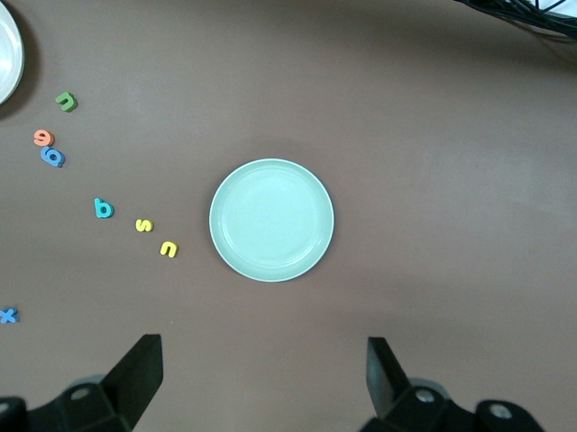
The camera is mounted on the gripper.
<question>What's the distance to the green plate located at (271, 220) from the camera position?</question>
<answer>~57.7 cm</answer>
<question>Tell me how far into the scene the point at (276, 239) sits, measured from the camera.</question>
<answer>~58.1 cm</answer>
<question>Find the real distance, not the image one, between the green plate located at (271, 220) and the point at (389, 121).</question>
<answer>~25.1 cm</answer>
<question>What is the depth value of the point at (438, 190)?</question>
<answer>~58.4 cm</answer>
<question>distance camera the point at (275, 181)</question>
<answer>~57.0 cm</answer>
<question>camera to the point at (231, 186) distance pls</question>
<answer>~56.1 cm</answer>
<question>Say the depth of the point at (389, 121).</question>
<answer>~56.9 cm</answer>
